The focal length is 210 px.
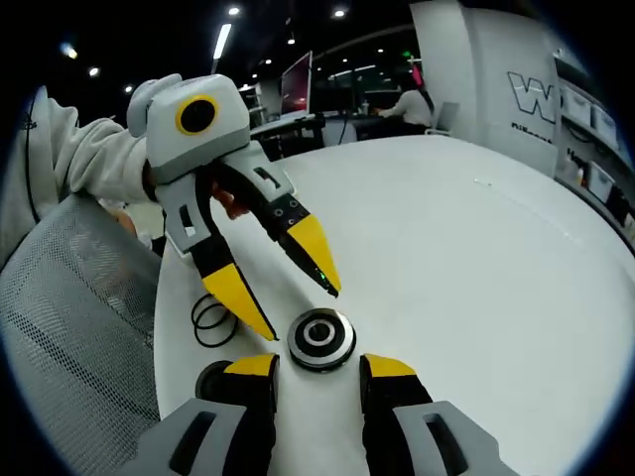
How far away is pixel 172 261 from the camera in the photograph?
24.0cm

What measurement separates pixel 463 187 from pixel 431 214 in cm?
14.7

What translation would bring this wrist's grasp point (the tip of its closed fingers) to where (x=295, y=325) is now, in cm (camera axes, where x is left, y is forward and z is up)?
(2.1, 0.3, 1.3)

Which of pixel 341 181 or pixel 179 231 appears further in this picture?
pixel 341 181

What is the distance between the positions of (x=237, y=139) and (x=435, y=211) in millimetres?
250

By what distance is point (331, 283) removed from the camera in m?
0.118

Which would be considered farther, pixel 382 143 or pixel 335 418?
pixel 382 143

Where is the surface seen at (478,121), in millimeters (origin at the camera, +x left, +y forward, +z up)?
(-1484, 1269, 1212)

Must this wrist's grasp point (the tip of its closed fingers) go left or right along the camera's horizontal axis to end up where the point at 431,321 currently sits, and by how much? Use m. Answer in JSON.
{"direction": "right", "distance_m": 0.078}

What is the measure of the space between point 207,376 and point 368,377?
9.7cm

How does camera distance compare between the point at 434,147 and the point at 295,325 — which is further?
the point at 434,147

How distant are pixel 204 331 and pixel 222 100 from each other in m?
0.176

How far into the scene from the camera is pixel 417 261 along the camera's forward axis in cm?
18.6

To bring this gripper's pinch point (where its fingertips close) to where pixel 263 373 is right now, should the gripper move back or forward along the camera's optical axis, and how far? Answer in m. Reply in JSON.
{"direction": "back", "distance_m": 0.043}

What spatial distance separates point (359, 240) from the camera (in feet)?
0.727

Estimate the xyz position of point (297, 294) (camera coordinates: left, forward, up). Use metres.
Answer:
(0.020, 0.175, -0.037)

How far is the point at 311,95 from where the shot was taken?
1.721 feet

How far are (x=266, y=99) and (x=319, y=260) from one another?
4983 mm

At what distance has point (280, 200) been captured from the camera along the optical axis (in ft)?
0.408

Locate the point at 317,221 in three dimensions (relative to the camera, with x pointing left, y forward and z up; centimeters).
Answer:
(0.2, 12.3, 1.7)

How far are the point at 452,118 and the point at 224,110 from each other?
229.7cm

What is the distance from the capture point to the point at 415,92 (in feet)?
4.894

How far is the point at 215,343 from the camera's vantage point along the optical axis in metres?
0.141

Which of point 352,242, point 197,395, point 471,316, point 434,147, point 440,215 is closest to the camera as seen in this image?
point 197,395

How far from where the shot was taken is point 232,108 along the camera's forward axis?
10.4cm

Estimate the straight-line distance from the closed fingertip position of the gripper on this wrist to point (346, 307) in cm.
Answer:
4.0

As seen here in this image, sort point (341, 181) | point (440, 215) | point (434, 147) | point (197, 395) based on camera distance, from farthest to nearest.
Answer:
point (434, 147), point (341, 181), point (440, 215), point (197, 395)
